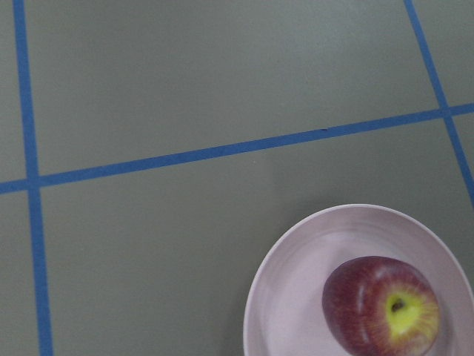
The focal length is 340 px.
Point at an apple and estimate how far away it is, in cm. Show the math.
Location: (382, 305)
Edge pixels: (322, 306), (438, 306)
Size in pixels = 438 - 322 = 116 px
Real size ≈ 8.1 cm
Distance from the camera = focal length · real size / size in pixels = 340 · 8.1 / 116 = 23.7 cm
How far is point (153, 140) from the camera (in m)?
0.315
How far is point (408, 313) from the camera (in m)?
0.239
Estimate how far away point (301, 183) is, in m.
0.323
